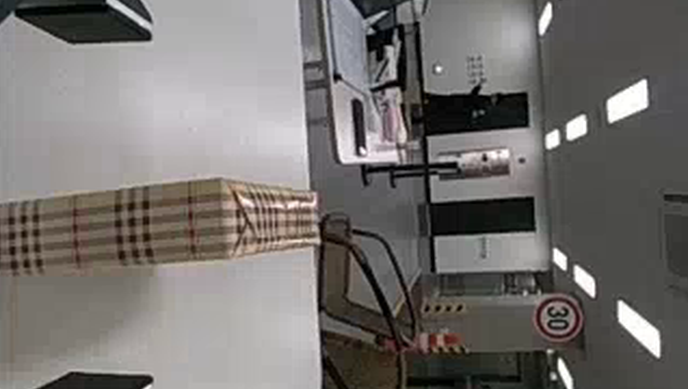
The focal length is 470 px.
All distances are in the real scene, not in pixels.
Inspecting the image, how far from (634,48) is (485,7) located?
5331mm

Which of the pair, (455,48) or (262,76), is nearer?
(262,76)

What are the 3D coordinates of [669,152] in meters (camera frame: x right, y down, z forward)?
(2.795, -0.365, 3.826)

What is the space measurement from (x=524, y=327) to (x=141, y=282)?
808.6 cm

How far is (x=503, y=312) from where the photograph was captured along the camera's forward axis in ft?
24.821

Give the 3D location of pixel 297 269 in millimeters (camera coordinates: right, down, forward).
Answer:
(-51, 84, 532)

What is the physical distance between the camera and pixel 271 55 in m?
0.504

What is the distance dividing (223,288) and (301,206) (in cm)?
16.8

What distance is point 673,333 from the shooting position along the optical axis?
12.735ft

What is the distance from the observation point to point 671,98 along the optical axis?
12.334 ft

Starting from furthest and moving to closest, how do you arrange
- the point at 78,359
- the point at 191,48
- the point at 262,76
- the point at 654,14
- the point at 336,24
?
the point at 654,14 → the point at 336,24 → the point at 262,76 → the point at 191,48 → the point at 78,359

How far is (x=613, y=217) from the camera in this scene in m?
5.425

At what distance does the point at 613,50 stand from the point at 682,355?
3313 mm

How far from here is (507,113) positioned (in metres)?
9.389

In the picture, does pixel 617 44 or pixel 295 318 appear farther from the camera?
pixel 617 44

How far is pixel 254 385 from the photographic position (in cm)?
41.3

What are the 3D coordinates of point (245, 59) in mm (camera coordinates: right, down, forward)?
(-90, -125, 445)

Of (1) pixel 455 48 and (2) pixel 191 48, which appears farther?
(1) pixel 455 48

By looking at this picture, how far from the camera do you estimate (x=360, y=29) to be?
1.397m

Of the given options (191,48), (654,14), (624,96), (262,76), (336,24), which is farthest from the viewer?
(624,96)

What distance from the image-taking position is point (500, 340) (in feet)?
24.759

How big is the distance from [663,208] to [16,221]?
482.5cm

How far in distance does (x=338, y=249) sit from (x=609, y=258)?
197.26 inches
